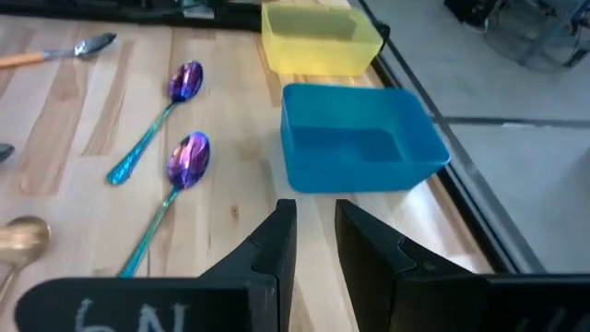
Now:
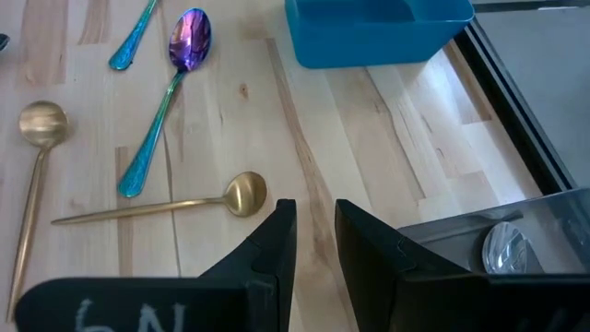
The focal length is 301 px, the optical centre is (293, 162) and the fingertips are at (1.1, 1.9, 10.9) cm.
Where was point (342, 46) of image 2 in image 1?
[332, 176]
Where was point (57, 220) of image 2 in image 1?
out of view
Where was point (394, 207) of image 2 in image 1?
out of view
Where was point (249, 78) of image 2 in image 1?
[241, 200]
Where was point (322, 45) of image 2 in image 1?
[313, 175]
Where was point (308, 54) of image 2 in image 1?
[299, 181]
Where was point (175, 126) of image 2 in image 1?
[161, 247]
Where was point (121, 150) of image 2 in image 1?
[99, 271]
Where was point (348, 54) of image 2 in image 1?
[337, 182]
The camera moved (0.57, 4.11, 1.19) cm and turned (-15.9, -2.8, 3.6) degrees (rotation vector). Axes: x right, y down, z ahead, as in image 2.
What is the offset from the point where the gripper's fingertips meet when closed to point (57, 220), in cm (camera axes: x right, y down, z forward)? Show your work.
Match in image 1: out of view, so can't triangulate
Depth ~ 24.3 cm
Right of the camera ~ -19.3 cm
Down from the camera ~ 4.8 cm
Offset = (right, down, depth) - fingertips = (-19.3, 4.8, 24.3) - (1.1, 1.9, 10.9) = (-20.4, 2.9, 13.4) cm
Between the fingers? no
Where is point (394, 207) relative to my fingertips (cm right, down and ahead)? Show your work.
Match in image 1: out of view, so can't triangulate
Depth ~ 28.1 cm
Right of the camera = (x - centre x) * depth / focal length = (394 - 293) * 28.1 / 301 = 9.4 cm
Down from the camera = (y - centre y) * depth / focal length = (207 - 162) * 28.1 / 301 = 4.2 cm
Offset = (right, down, depth) - fingertips = (9.4, 4.2, 28.1) - (1.1, 1.9, 10.9) = (8.3, 2.3, 17.2) cm
Between the fingers? no
